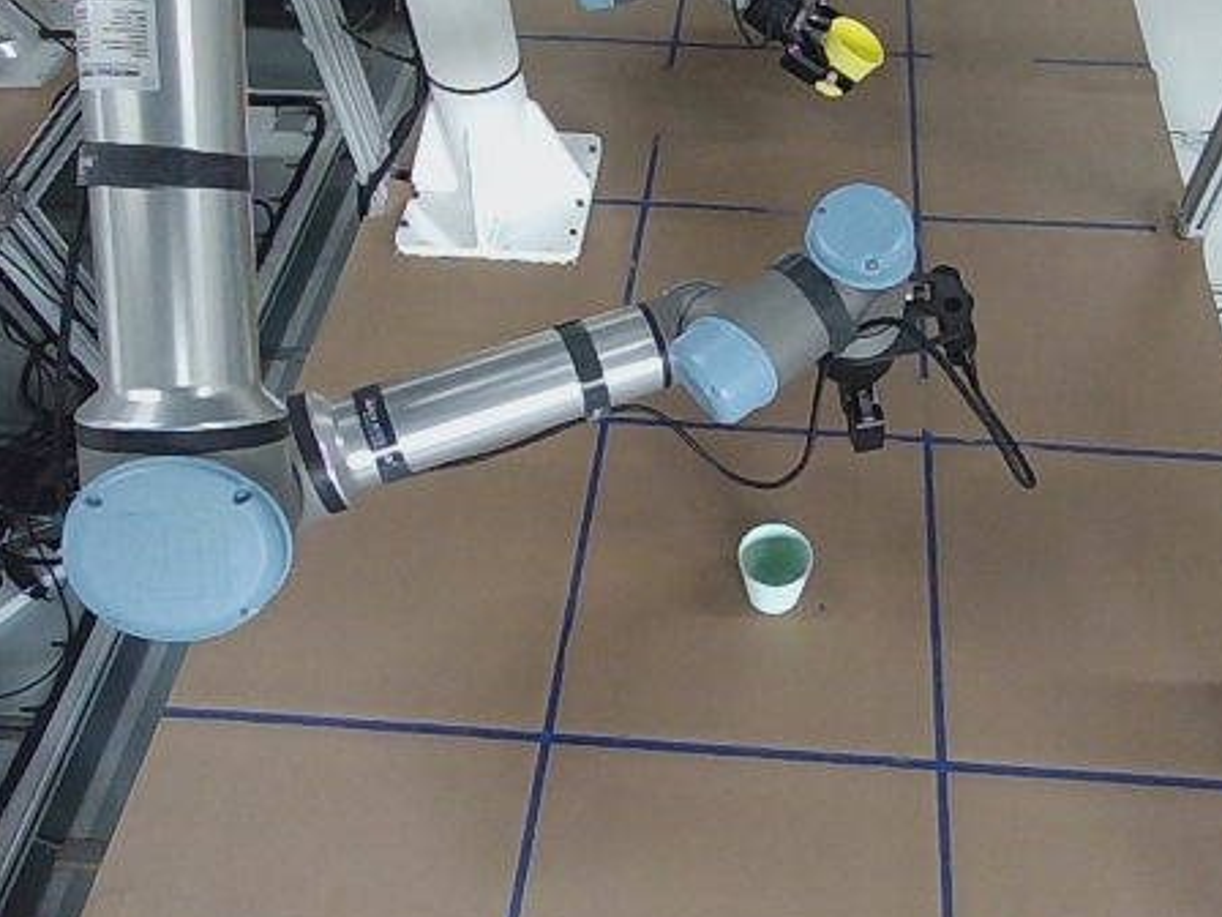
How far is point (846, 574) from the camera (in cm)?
112.7
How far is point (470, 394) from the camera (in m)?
0.77
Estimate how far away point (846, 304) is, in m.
0.72
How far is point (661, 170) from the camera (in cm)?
151.8
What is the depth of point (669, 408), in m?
1.26
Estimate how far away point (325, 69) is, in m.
1.29
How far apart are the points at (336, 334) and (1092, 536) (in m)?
0.99
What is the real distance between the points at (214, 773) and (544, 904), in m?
0.36
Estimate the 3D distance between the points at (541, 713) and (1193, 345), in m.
0.94
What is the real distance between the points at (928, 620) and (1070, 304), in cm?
53.2
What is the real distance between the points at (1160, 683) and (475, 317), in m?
0.95
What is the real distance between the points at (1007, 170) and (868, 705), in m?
0.88
